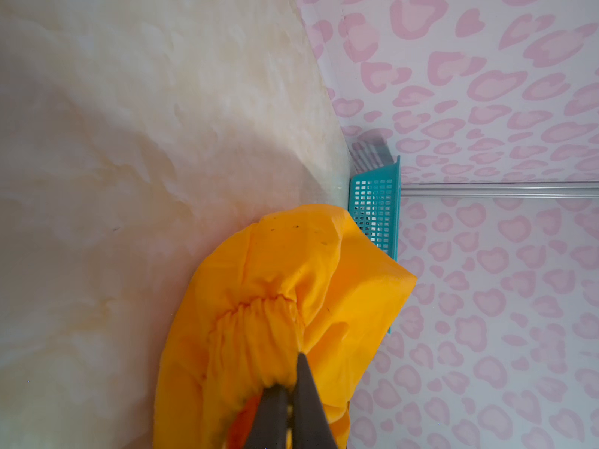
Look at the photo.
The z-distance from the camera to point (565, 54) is 355 mm.
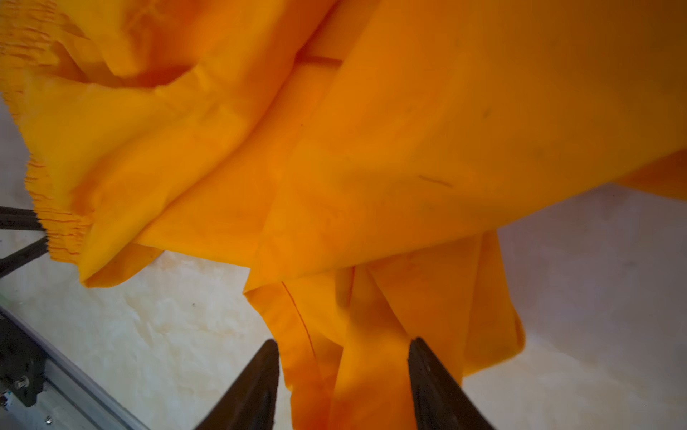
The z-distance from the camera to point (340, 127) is 112 mm.
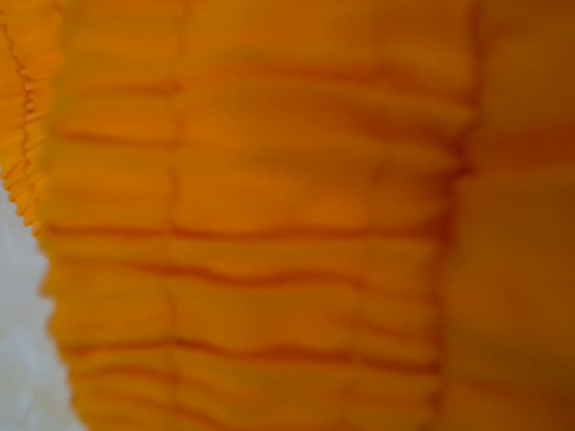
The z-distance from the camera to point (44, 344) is 111 mm.
